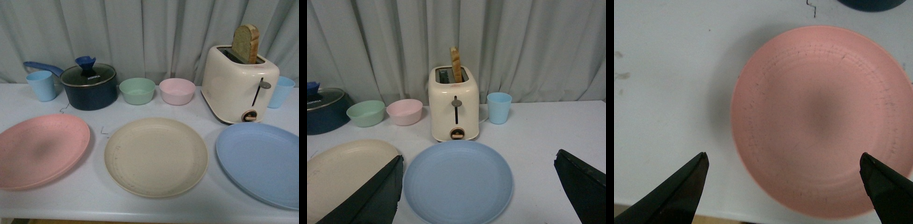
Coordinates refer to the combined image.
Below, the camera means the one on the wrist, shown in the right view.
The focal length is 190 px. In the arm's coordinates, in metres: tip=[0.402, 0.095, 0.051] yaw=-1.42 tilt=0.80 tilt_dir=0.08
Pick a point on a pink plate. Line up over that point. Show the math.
Pink plate: pixel (824, 116)
Spot straight below the gripper: (762, 159)
Gap right in the image ≈ 0.077 m
Gap up in the image ≈ 0.052 m
Image right, in the arm's axes = (cos(yaw), sin(yaw)) = (cos(-1.42), sin(-1.42)) = (0.150, -0.989)
Image up, in the arm's axes = (-sin(yaw), cos(yaw)) = (0.989, 0.150)
Move = gap right × image right + gap up × image up = 0.077 × (0.150, -0.989) + 0.052 × (0.989, 0.150) = (0.063, -0.068) m
Goal = tip + move = (0.402, 0.095) + (0.063, -0.068) = (0.465, 0.027) m
Length of the move = √(0.063² + (-0.068)²) = 0.093 m
Already lined up (within 0.02 m)? 0.093 ≥ 0.02, so no
